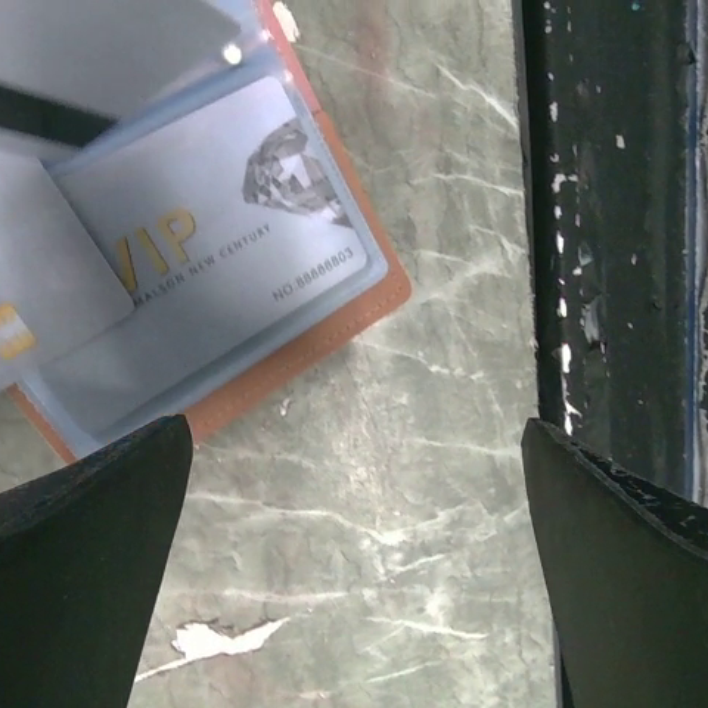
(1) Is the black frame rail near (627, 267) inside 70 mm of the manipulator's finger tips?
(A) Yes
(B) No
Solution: (B)
